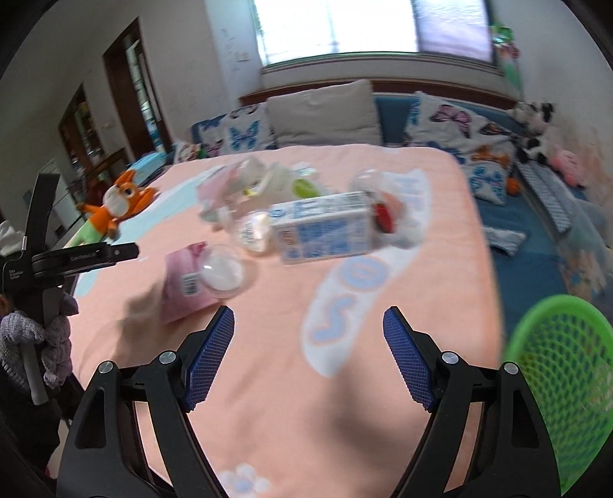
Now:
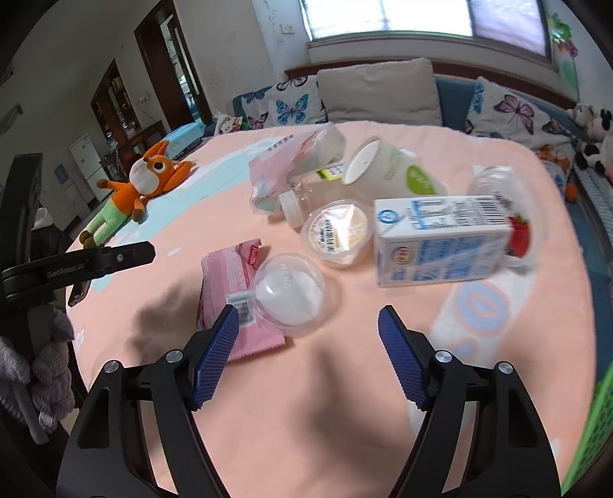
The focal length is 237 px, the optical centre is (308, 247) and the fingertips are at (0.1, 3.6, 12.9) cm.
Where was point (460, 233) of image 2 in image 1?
[323, 217]
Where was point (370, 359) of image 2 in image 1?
[272, 309]
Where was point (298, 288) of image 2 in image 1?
[227, 267]
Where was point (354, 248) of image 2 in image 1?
[264, 239]
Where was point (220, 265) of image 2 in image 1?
[177, 259]
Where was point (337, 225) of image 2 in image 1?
[255, 226]
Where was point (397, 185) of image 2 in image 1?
[286, 193]
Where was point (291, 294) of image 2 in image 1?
[222, 271]
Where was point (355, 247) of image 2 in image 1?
[264, 239]
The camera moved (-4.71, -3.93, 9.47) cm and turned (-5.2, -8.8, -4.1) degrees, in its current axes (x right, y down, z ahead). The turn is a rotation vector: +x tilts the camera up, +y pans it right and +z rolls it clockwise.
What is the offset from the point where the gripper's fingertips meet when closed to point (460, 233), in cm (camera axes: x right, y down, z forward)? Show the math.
Match in image 1: (323, 217)
Lens distortion: too large to triangulate
Depth ≈ 13.5 cm
Right of the camera ≈ 10.2 cm
Down from the camera ≈ -0.9 cm
From the fingertips = (right, down, depth) − fingertips = (10.2, -0.9, 13.5) − (0.1, 3.6, 12.9) = (10.1, -4.5, 0.6) cm
Between the fingers? no
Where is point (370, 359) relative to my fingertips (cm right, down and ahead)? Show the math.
Match in image 1: (272, 309)
Lens distortion: too large to triangulate
Depth ≈ 15.2 cm
Right of the camera ≈ 4.4 cm
Down from the camera ≈ 8.1 cm
From the fingertips = (right, down, depth) − fingertips = (4.4, 8.1, 15.2) − (0.1, 3.6, 12.9) = (4.3, 4.5, 2.3) cm
Between the fingers? no
